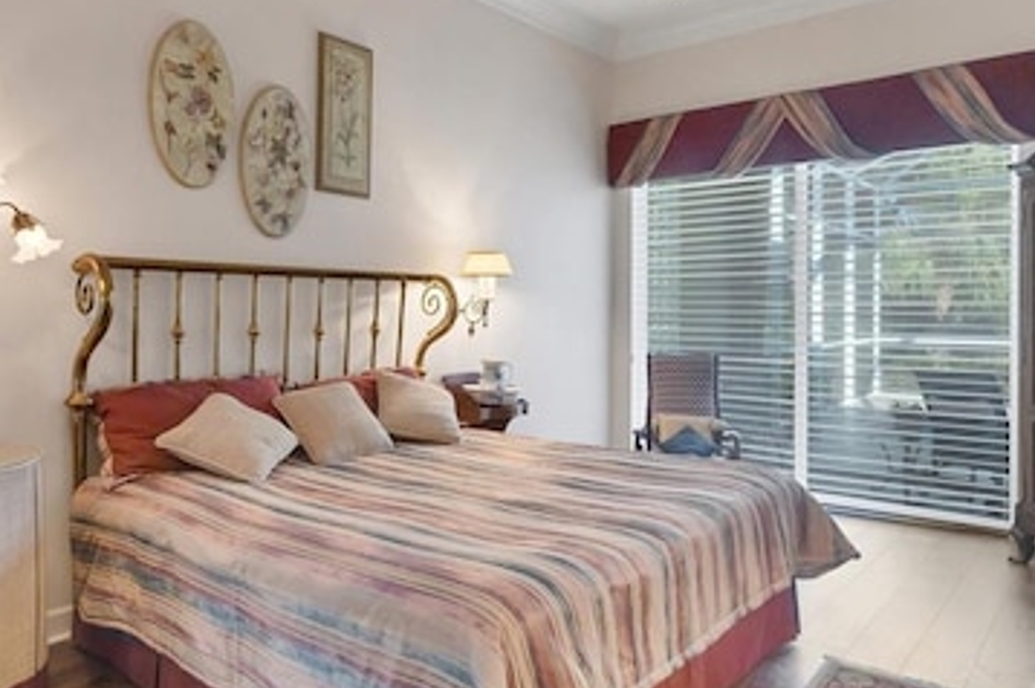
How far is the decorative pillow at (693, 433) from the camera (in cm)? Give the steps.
Edge pixels: (654, 427), (723, 430)
Real size: about 38.8 cm
Apparent size = sqrt((723 - 654)^2 + (430 - 427)^2) = 69 px
Focal length: about 790 px
Distance from the camera = focal length * real size / apparent size = 790 * 38.8 / 69 = 444.2 cm
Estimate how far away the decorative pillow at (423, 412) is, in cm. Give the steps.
Edge pixels: (376, 409), (456, 408)
Real size: about 34.1 cm
Apparent size = sqrt((456 - 376)^2 + (409 - 408)^2) = 80 px
Distance from the camera = focal length * real size / apparent size = 790 * 34.1 / 80 = 336.7 cm
